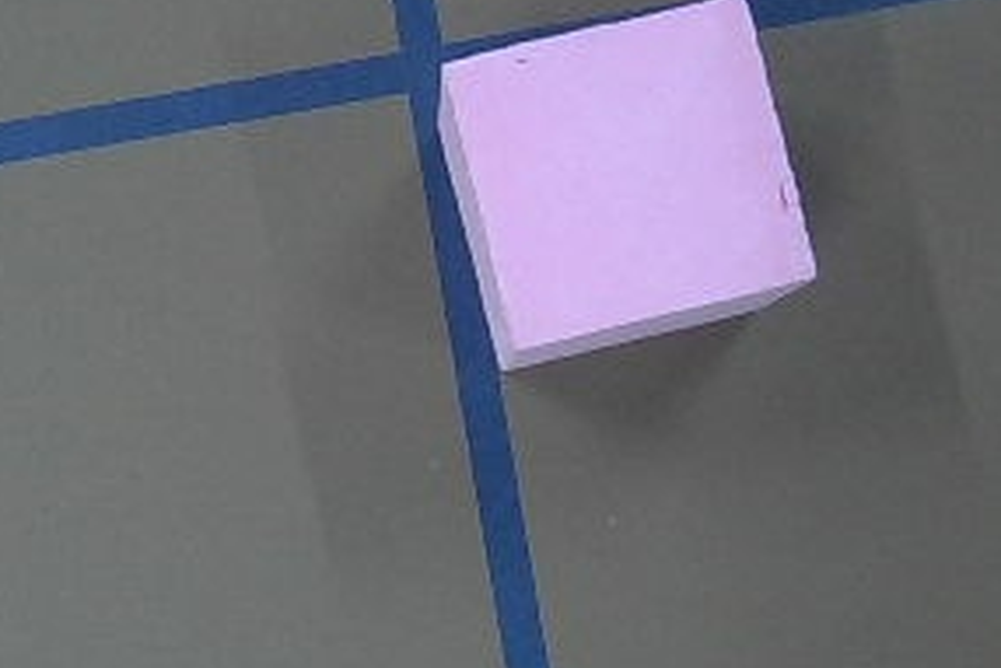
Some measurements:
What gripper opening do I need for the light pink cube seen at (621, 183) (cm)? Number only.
6.6
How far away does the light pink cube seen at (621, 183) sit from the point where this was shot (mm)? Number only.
326
